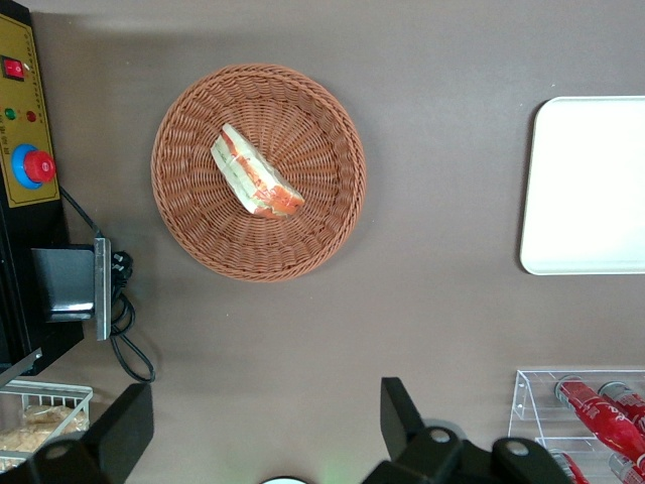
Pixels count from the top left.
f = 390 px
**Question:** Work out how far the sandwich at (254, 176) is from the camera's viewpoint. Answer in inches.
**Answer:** 18.7

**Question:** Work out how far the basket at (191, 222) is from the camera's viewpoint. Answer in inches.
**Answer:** 22.4

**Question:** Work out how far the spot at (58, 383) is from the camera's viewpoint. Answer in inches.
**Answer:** 26.4

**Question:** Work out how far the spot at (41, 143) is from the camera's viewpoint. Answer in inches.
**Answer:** 21.3

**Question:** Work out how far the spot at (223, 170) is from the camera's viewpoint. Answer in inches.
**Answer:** 20.1

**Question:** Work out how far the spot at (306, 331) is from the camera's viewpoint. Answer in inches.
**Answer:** 25.4

